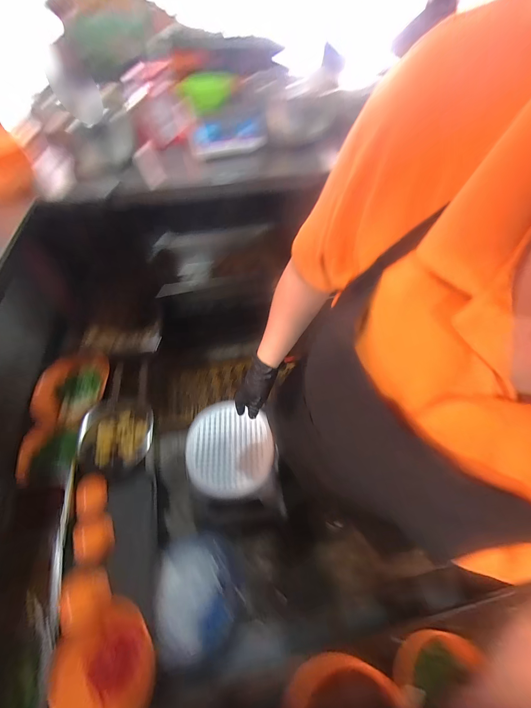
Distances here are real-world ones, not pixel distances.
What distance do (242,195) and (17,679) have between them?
45.80 inches

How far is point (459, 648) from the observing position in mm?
515

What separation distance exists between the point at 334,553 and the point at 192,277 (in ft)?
4.550

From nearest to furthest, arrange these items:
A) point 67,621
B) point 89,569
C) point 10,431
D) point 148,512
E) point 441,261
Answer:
point 441,261 → point 67,621 → point 89,569 → point 10,431 → point 148,512

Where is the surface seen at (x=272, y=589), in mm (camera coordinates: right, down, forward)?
(27, 870, 1002)

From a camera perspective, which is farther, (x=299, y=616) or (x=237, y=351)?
(x=237, y=351)

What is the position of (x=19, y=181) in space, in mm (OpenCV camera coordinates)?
(-626, -440, 692)

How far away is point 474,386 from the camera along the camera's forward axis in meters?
0.186

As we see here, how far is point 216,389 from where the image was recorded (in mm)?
1392

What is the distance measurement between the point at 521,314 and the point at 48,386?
1.025 m

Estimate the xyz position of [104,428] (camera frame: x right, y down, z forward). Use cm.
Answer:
(-47.7, 22.2, 80.6)

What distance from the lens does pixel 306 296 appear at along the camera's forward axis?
42.7 centimetres

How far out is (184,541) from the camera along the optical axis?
844mm

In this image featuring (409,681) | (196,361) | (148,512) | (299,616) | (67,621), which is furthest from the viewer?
(196,361)

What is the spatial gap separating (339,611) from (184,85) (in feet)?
5.501

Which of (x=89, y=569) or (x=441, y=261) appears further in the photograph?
(x=89, y=569)

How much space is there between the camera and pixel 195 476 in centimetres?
80.4

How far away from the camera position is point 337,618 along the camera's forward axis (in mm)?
930

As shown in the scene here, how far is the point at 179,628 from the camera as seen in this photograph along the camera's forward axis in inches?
28.46

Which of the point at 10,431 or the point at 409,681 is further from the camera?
the point at 10,431

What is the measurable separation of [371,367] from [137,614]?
2.475ft

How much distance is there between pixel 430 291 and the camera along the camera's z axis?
189 mm

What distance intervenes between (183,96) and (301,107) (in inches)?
12.61
